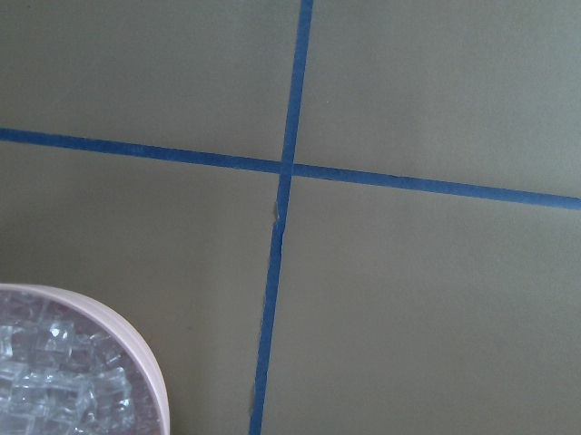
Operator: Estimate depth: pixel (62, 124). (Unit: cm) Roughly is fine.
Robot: Pixel (62, 124) sits about 34 cm away.
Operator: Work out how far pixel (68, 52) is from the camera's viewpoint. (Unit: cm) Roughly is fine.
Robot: About 33 cm.
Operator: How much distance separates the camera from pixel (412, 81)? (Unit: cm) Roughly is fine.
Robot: 35 cm, roughly.
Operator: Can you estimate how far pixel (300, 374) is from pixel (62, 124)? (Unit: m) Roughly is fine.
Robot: 0.28 m or so.
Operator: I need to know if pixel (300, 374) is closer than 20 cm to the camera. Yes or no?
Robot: No
